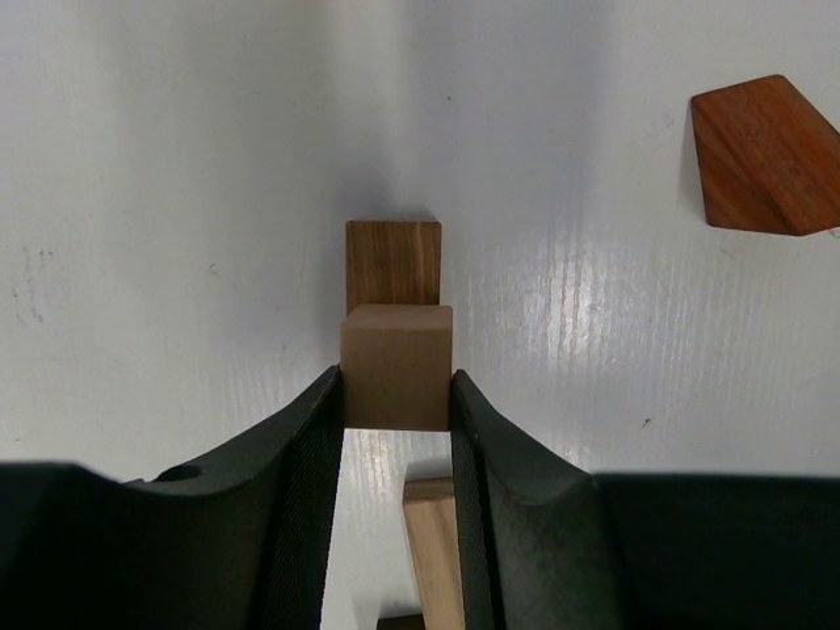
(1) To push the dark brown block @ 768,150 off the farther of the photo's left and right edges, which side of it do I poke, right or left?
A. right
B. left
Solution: A
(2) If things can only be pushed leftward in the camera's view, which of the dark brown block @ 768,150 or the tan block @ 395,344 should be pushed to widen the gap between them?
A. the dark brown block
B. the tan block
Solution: B
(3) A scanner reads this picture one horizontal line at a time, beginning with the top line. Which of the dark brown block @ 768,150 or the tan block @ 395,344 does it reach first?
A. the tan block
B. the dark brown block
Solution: B
